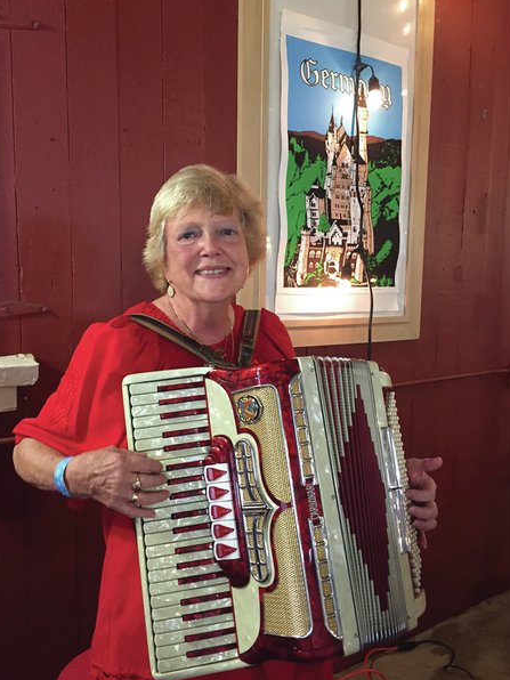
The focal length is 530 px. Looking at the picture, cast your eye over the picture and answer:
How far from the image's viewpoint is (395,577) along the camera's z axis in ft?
3.25

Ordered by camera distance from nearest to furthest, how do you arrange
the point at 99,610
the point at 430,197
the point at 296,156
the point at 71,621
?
the point at 99,610 → the point at 71,621 → the point at 296,156 → the point at 430,197

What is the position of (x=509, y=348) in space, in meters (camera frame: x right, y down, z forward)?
(1.27, 0.04, 2.67)

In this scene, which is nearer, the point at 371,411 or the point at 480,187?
the point at 371,411

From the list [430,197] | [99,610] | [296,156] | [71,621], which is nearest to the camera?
[99,610]

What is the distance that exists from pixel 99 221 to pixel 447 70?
165cm

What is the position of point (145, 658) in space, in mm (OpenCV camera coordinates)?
(-214, 622, 1031)

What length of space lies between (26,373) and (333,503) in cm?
84

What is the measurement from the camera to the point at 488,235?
2508 mm

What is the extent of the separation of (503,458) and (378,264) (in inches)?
51.4

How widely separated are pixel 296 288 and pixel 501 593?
2.03 meters

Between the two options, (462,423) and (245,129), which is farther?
(462,423)

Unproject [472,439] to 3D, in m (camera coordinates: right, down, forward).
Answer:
(1.04, 0.48, 2.55)

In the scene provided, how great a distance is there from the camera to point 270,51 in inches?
69.4

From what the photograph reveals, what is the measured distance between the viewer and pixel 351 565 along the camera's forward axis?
2.98ft

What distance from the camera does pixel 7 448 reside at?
4.64 feet

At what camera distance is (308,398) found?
0.92 metres

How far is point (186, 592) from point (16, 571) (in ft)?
2.72

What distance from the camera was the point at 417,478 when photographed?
117 cm

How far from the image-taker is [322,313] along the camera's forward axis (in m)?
2.00

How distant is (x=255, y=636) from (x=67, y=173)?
1.21m

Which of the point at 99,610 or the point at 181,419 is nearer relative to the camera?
the point at 181,419

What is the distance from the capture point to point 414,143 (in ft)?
7.06
